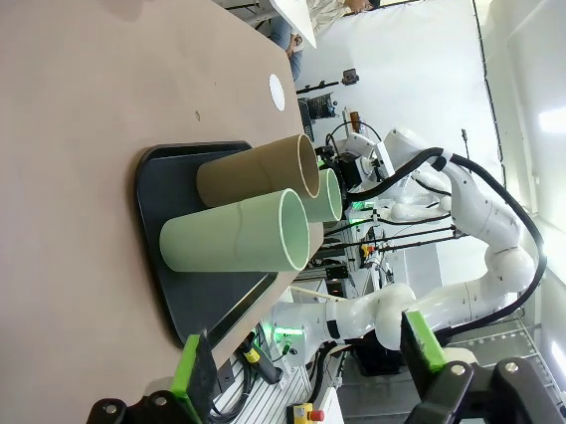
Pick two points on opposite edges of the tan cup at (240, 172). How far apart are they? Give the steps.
Physical span ≈ 16.4 cm
Opposite edges: (197, 176), (316, 165)
Span in pixels = √((316 - 197)² + (176 - 165)²) = 120 px
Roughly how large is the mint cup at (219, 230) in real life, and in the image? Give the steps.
Physical span ≈ 17.0 cm
Opposite edges: (161, 230), (308, 230)
Span in pixels = 308 - 161 = 147 px
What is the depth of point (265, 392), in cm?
84.0
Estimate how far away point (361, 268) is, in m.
2.640
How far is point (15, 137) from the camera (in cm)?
21.8
